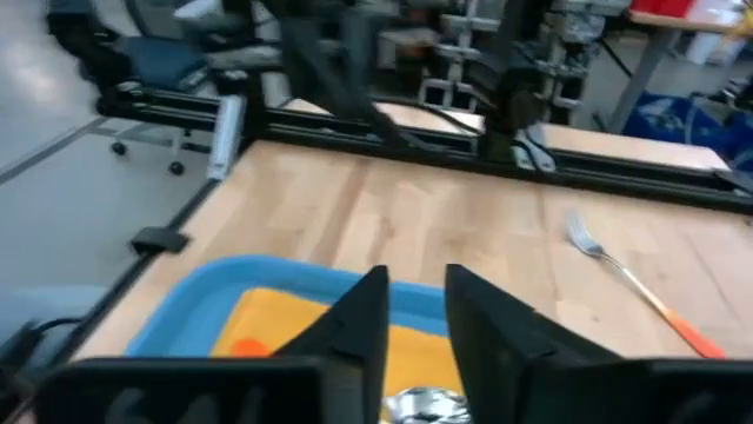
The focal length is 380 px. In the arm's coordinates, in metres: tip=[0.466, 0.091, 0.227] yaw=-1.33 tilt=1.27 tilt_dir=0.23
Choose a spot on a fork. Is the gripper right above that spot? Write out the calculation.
Fork: at (701, 346)
Going straight down, the gripper lands: below the image
Offset right in the image: about 0.305 m
Offset up in the image: about 0.129 m
Image right, in the arm's axes = (cos(yaw), sin(yaw)) = (cos(-1.33), sin(-1.33)) = (0.238, -0.971)
Image up, in the arm's axes = (-sin(yaw), cos(yaw)) = (0.971, 0.238)
Move = offset right * image right + offset up * image up = 0.305 * (0.238, -0.971) + 0.129 * (0.971, 0.238) = (0.198, -0.265) m
Target = tip + move = (0.466, 0.091) + (0.198, -0.265) = (0.664, -0.174) m
Length of the move = sqrt(0.198^2 + (-0.265)^2) = 0.331 m
Lined up (within 0.02 m)? 0.331 >= 0.02, so no
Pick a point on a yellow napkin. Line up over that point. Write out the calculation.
Yellow napkin: at (271, 316)
Going straight down, the gripper lands: below the image
Offset right in the image: about -0.099 m
Offset up in the image: about 0.139 m
Image right, in the arm's axes = (cos(yaw), sin(yaw)) = (cos(-1.33), sin(-1.33)) = (0.238, -0.971)
Image up, in the arm's axes = (-sin(yaw), cos(yaw)) = (0.971, 0.238)
Move = offset right * image right + offset up * image up = -0.099 * (0.238, -0.971) + 0.139 * (0.971, 0.238) = (0.111, 0.129) m
Target = tip + move = (0.466, 0.091) + (0.111, 0.129) = (0.577, 0.220) m
Length of the move = sqrt(0.111^2 + 0.129^2) = 0.170 m
Lined up to begin with (within 0.02 m)? 0.170 >= 0.02, so no
